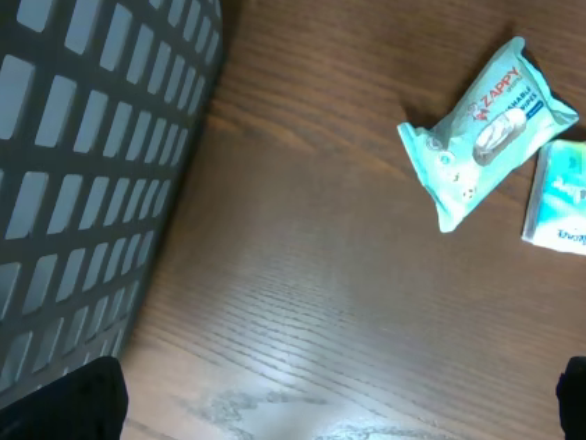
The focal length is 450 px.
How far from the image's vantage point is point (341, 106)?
0.341m

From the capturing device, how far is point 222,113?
0.357 m

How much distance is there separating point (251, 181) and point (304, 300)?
100 millimetres

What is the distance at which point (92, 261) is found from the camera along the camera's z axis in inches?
9.73

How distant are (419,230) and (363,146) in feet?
0.248

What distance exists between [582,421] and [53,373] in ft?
0.819

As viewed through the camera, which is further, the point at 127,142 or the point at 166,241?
the point at 166,241

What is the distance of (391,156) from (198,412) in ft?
0.830

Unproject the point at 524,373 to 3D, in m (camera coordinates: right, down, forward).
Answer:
(0.174, 0.116, 0.322)

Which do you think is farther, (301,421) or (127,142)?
(301,421)

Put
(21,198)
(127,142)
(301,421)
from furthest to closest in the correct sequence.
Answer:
(301,421) > (127,142) > (21,198)

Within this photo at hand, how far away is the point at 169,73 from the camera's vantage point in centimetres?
25.3

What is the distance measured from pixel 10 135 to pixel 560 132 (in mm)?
329

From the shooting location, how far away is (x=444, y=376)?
1.090 ft

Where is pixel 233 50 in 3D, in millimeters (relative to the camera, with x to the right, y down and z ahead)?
(-45, -130, 355)

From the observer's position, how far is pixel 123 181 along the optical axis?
0.810 ft

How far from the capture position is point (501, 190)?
321mm

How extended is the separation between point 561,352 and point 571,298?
41mm

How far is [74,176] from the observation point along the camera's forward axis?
20.1 cm

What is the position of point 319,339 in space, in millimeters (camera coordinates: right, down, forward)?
(21, 92, 349)

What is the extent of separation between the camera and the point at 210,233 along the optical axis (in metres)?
0.362

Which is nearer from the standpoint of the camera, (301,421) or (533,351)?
(533,351)

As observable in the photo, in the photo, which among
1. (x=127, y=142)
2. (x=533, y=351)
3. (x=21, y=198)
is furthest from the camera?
(x=533, y=351)
